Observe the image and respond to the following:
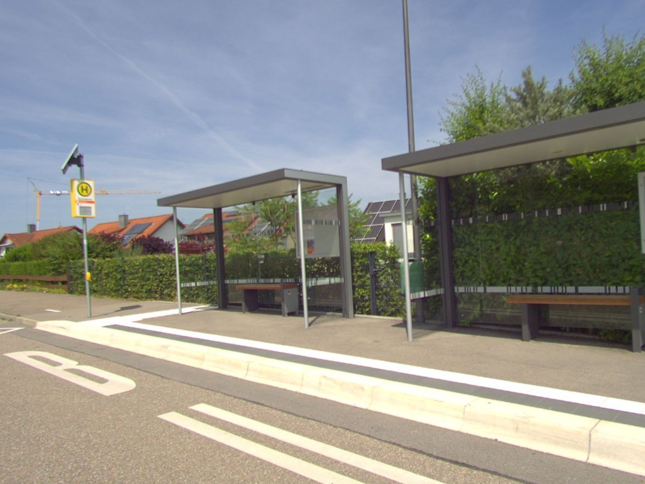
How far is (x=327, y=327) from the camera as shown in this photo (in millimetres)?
8268

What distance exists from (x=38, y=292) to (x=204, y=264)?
12821 millimetres

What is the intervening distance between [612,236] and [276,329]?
5.26 metres

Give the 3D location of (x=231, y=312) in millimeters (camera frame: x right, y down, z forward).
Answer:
(-2106, 1586, 11320)

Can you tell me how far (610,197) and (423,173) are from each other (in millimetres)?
2516

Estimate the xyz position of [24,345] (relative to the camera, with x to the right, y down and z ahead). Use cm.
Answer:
(-554, 187, 913)

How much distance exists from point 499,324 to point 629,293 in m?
1.94

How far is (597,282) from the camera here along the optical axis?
20.6 ft

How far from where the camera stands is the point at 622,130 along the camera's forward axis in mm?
6030

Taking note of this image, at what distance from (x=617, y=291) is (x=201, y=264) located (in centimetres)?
1019

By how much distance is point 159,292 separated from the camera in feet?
48.8

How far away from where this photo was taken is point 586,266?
6.39 metres

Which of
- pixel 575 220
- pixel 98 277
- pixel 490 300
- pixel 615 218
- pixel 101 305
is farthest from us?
pixel 98 277

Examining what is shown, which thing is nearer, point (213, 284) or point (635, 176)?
point (635, 176)

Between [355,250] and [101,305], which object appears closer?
[355,250]

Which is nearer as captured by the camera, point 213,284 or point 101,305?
point 213,284

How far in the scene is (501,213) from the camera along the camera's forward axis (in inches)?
295

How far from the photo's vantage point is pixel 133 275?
16185 millimetres

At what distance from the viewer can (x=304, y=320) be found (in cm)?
916

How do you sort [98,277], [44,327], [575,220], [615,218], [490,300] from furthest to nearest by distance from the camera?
[98,277] > [44,327] > [490,300] > [575,220] > [615,218]

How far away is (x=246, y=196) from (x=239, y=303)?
358 centimetres

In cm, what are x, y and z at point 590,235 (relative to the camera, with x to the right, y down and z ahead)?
(356, -8, 637)

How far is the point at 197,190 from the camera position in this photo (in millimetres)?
9733
